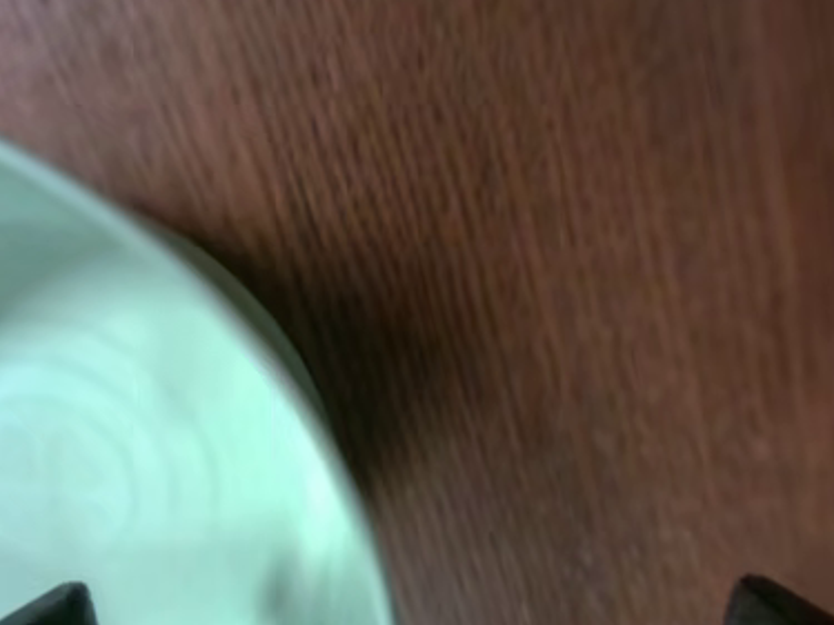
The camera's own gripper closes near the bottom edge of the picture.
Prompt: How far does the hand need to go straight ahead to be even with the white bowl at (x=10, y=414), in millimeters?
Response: 32

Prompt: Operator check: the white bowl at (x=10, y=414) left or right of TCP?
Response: left

